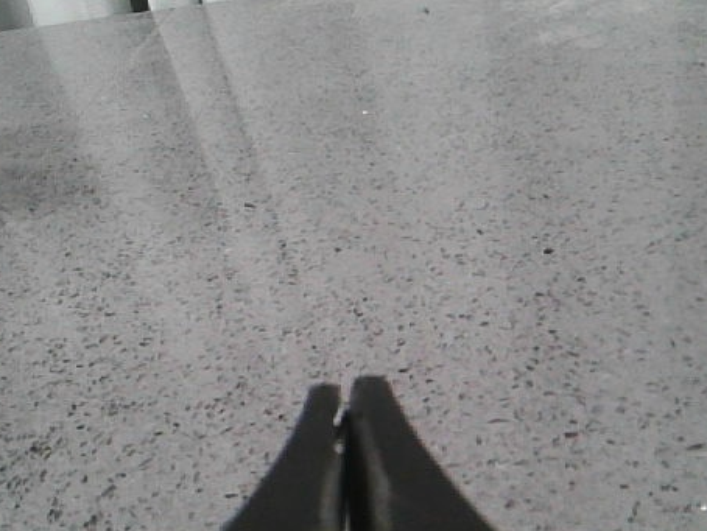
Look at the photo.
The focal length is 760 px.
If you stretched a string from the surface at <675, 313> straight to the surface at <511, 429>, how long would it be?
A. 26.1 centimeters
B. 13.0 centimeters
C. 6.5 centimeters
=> C
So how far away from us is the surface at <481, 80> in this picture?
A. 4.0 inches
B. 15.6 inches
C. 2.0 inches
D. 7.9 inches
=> B
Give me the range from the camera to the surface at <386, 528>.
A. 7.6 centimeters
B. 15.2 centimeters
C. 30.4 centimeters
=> A
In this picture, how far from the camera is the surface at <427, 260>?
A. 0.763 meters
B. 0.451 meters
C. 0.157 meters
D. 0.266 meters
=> D
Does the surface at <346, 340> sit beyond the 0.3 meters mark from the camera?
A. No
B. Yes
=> A
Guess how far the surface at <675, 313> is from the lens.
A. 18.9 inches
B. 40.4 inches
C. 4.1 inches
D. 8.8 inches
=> D
